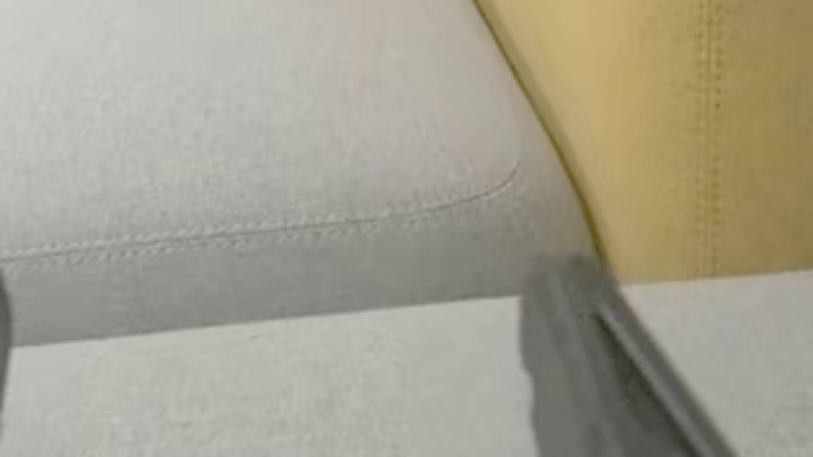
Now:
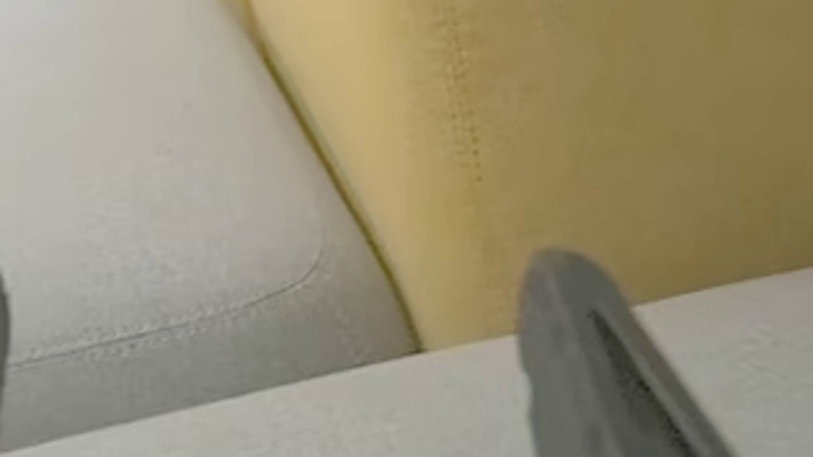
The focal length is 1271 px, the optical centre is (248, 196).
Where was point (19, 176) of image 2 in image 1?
[203, 45]
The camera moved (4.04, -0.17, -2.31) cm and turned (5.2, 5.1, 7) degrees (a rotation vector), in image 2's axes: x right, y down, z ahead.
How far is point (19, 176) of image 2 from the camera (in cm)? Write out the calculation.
In image 1: (203, 45)
Lens distortion: small
Without the rotation = (203, 45) rotated by (-5.2, -5.1, -7) degrees = (79, 174)
Shift in x = 79 − 19 = 60 px
Pixels from centre = 79 − 248 = -169 px
Depth = (focal length × move right − pixels from centre × move ahead) ÷ shift = (1271 × 4.04 − (-169) × (-2.31)) ÷ 60 = (5134.84 − 390.39) ÷ 60 = 4744.45 ÷ 60 = 79.1 cm
